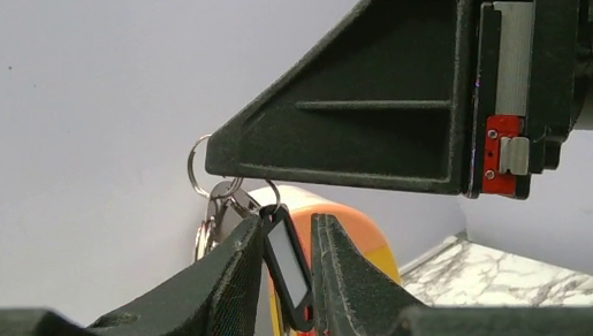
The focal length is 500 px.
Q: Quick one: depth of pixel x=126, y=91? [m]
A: 0.639
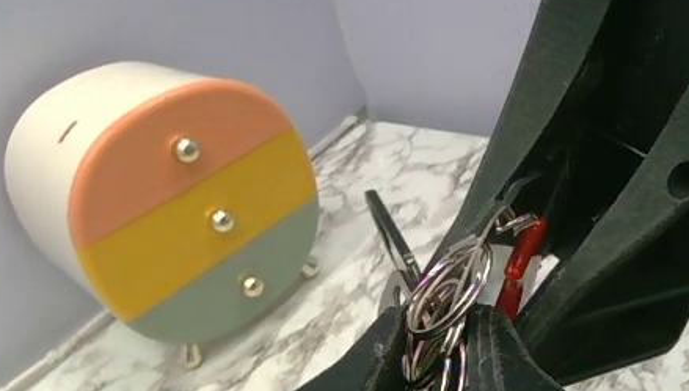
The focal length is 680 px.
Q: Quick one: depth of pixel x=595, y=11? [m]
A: 0.167
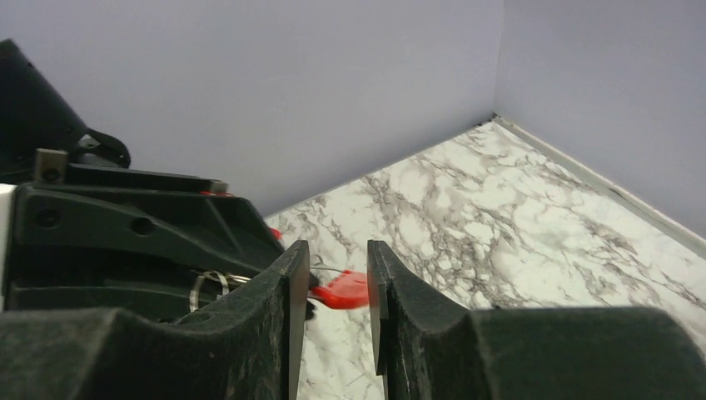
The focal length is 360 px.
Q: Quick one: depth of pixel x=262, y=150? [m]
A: 0.728
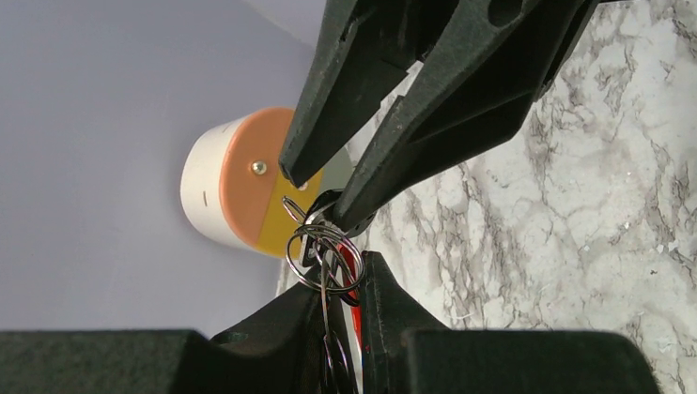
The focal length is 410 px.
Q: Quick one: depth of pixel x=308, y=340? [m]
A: 0.081
